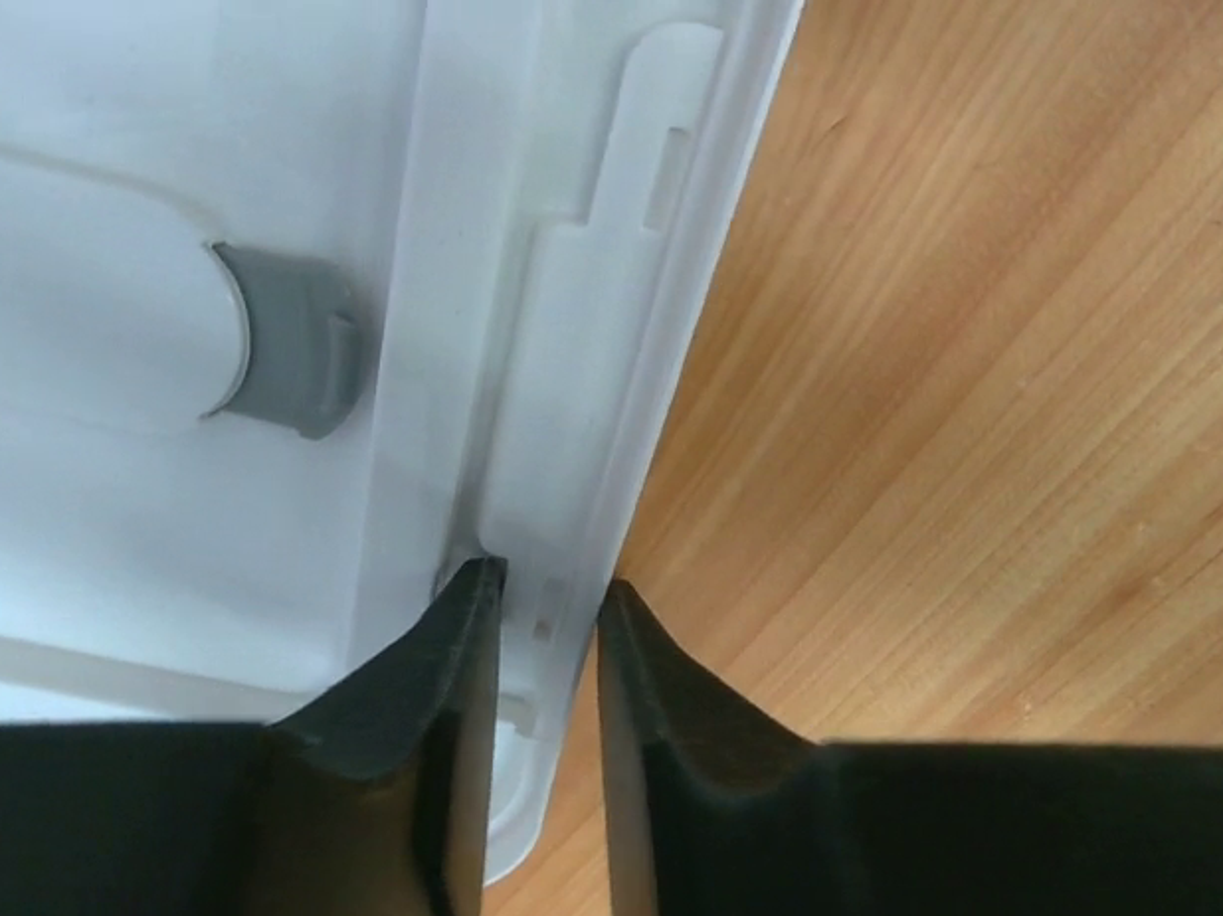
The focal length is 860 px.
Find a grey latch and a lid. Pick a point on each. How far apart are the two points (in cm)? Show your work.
Grey latch: at (303, 374), depth ~ 13.3 cm
Lid: at (204, 285), depth ~ 12.8 cm
Offset in the image plane ~ 1.9 cm
Depth offset = 13.3 - 12.8 = 0.5 cm
Total distance = sqrt(offset in the image plane**2 + depth offset**2) = sqrt(1.9**2 + 0.5**2) = 2.0 cm
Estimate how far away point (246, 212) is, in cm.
12.2
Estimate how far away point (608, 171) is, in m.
0.117
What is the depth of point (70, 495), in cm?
14.7
